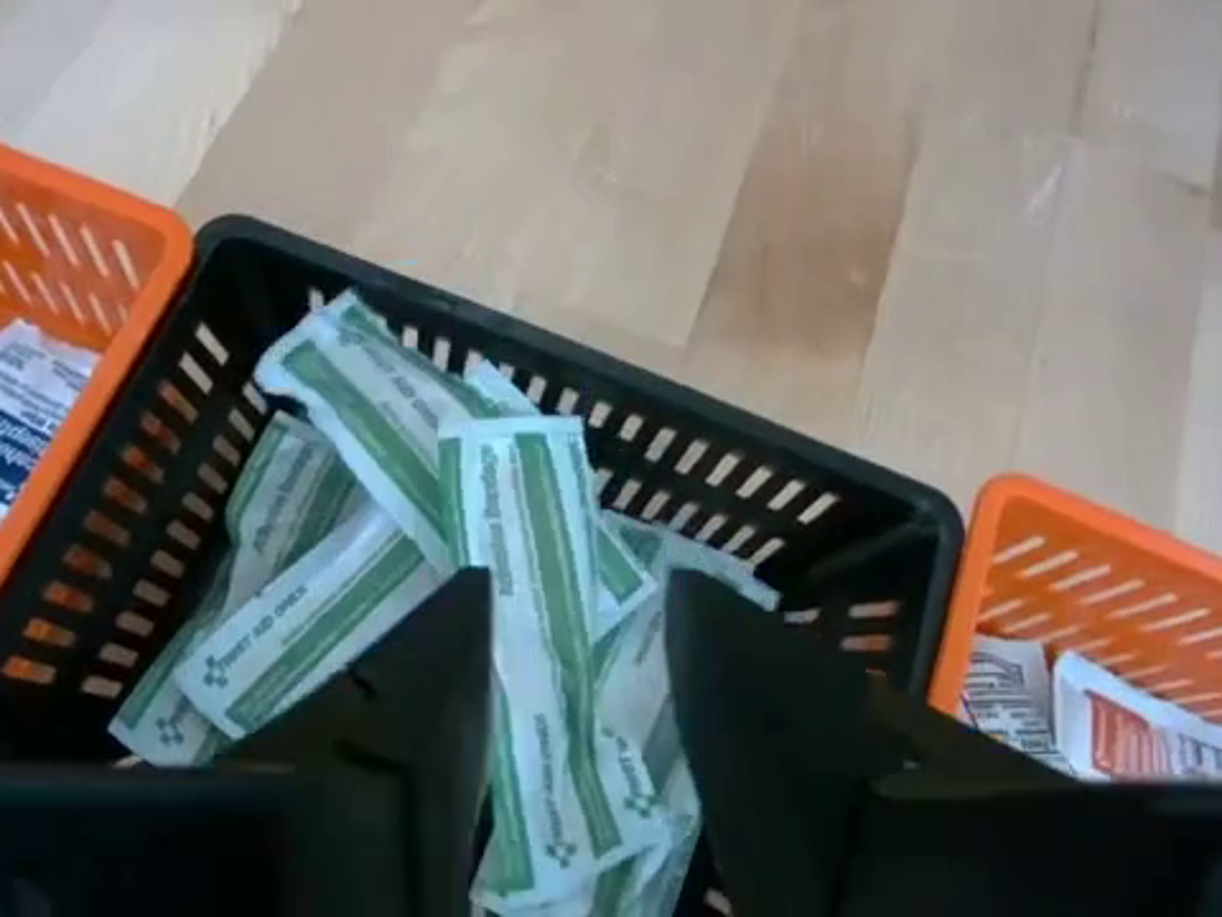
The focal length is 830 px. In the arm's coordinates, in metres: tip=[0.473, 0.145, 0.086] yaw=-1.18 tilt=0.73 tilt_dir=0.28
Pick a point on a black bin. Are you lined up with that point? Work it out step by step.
Black bin: pixel (105, 546)
Going straight down, the gripper lands at: (535, 665)
Offset right in the image: about -0.079 m
Offset up in the image: about 0.020 m
Image right, in the arm's axes = (cos(yaw), sin(yaw)) = (cos(-1.18), sin(-1.18)) = (0.381, -0.925)
Image up, in the arm's axes = (-sin(yaw), cos(yaw)) = (0.925, 0.381)
Move = offset right * image right + offset up * image up = -0.079 * (0.381, -0.925) + 0.020 * (0.925, 0.381) = (-0.012, 0.081) m
Goal = tip + move = (0.473, 0.145) + (-0.012, 0.081) = (0.461, 0.226) m
Length of the move = sqrt((-0.012)^2 + 0.081^2) = 0.082 m
Lined up (within 0.02 m)? 0.082 >= 0.02, so no
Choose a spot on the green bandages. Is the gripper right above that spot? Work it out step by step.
Green bandages: pixel (426, 546)
Going straight down, the gripper lands at: (535, 665)
Offset right in the image: about -0.021 m
Offset up in the image: about 0.022 m
Image right, in the arm's axes = (cos(yaw), sin(yaw)) = (cos(-1.18), sin(-1.18)) = (0.381, -0.925)
Image up, in the arm's axes = (-sin(yaw), cos(yaw)) = (0.925, 0.381)
Move = offset right * image right + offset up * image up = -0.021 * (0.381, -0.925) + 0.022 * (0.925, 0.381) = (0.012, 0.028) m
Goal = tip + move = (0.473, 0.145) + (0.012, 0.028) = (0.485, 0.173) m
Length of the move = sqrt(0.012^2 + 0.028^2) = 0.030 m
Lined up (within 0.02 m)? 0.030 >= 0.02, so no
